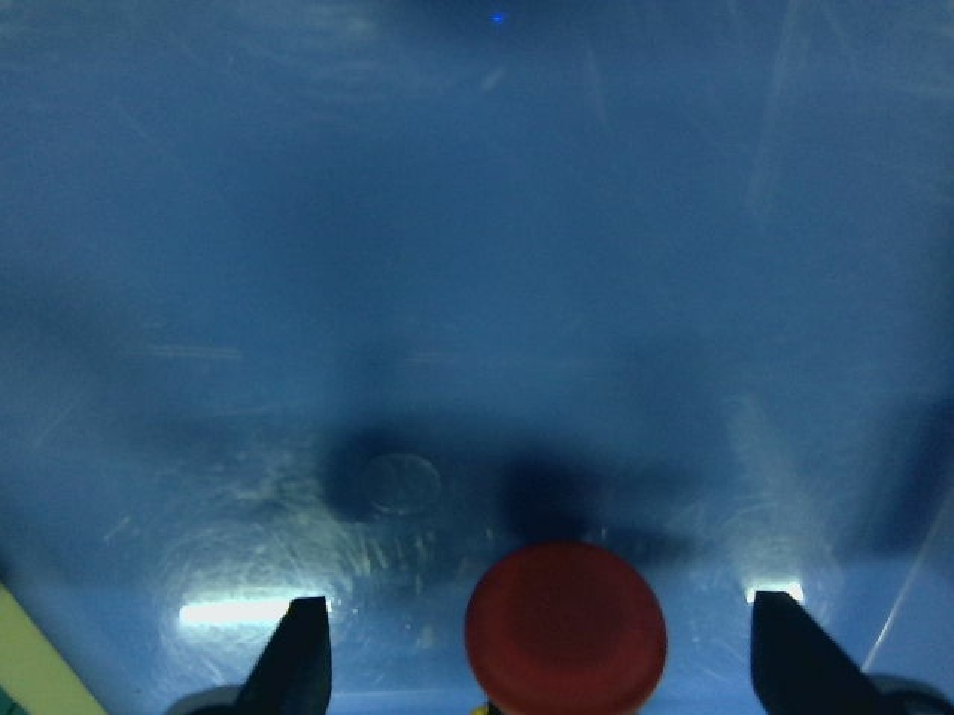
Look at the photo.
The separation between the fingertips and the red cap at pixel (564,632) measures 0.03 meters.
